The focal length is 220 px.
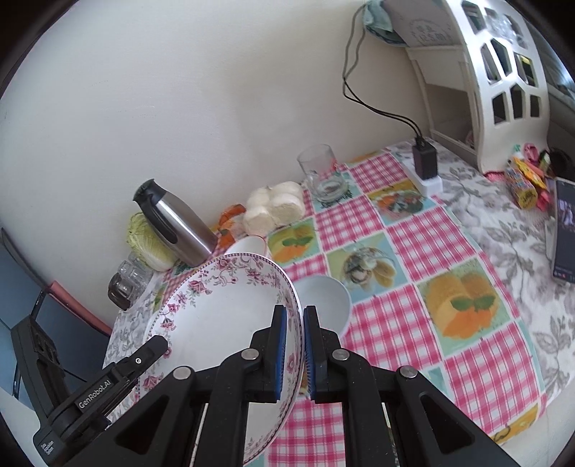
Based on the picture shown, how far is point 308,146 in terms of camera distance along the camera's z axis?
0.585 meters

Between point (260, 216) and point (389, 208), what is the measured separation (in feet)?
0.899

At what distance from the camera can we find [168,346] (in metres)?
0.181

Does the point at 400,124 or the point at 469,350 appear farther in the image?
the point at 400,124

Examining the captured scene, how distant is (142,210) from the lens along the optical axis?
43.1cm

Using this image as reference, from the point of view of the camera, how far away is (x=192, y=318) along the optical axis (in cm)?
19.9

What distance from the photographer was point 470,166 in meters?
0.356

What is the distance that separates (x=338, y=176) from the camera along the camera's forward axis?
468mm

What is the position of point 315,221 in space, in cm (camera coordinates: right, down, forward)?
(5.3, -6.9, 47.3)

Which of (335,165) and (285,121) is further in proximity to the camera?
(285,121)

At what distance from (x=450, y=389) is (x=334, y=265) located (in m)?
0.275

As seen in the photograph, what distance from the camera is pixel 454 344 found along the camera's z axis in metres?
0.204

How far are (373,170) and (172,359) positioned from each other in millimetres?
556

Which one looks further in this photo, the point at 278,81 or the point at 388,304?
the point at 278,81

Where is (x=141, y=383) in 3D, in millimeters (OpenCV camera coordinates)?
(-137, 119, 141)

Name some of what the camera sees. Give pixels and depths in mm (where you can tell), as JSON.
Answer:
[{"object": "plug adapter", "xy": [424, 162], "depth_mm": 330}, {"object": "phone", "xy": [564, 230]}, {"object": "glass mug", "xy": [320, 169]}, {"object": "plain white bowl", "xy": [323, 298], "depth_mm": 309}]

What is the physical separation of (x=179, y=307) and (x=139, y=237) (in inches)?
19.17

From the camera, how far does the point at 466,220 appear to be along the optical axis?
0.967 feet
